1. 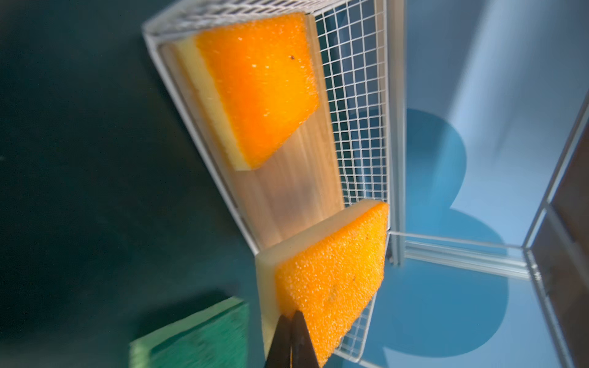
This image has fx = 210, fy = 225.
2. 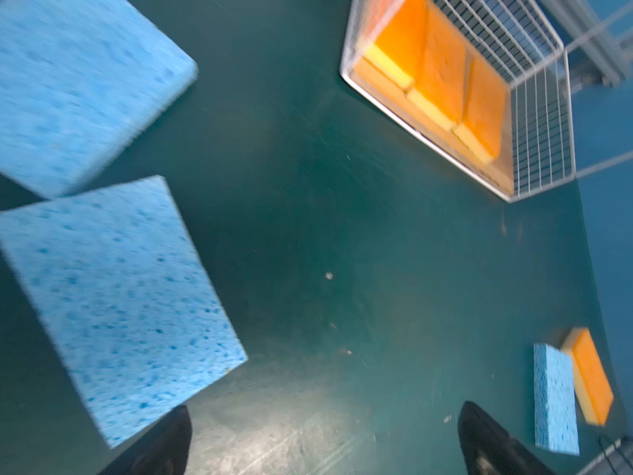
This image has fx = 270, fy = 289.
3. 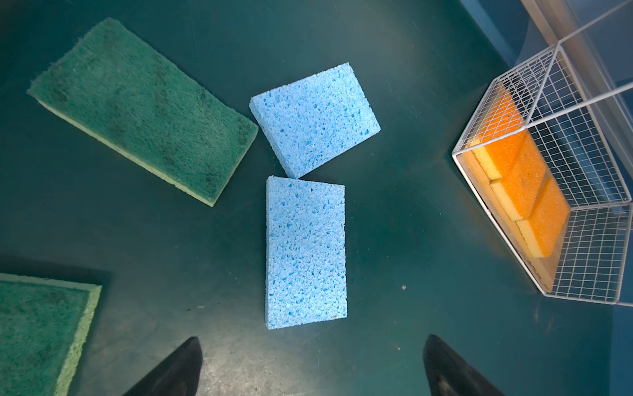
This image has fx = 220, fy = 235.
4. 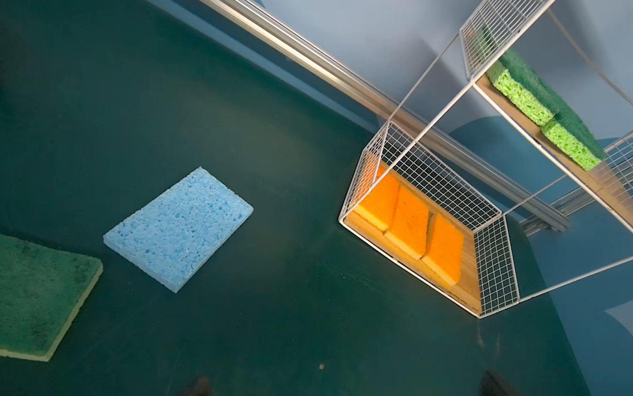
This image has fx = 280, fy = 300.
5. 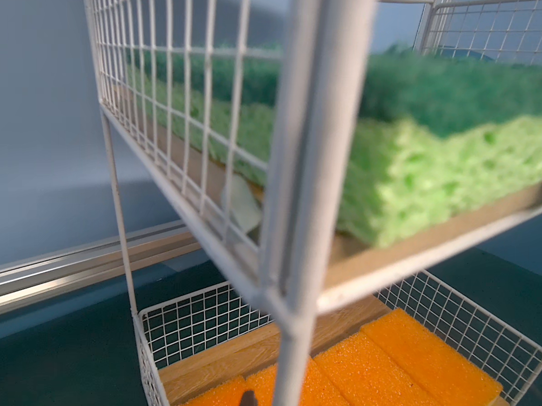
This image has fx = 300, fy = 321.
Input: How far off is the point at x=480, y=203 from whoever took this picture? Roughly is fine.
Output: Approximately 8 cm.
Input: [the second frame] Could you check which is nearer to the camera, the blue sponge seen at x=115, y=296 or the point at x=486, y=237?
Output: The blue sponge seen at x=115, y=296.
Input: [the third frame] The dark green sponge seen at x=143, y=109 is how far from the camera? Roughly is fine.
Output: Approximately 16 cm.
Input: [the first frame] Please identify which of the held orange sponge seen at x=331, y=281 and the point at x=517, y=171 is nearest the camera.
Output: The held orange sponge seen at x=331, y=281.
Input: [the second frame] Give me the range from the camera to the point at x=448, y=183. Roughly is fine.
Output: Approximately 32 cm.
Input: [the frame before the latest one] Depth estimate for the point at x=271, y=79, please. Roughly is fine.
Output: Approximately 50 cm.
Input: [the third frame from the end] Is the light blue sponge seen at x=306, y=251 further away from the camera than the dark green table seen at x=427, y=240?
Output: No.
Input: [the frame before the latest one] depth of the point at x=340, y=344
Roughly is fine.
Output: Approximately 31 cm.
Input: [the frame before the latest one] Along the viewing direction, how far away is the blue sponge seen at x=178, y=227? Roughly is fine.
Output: Approximately 29 cm.
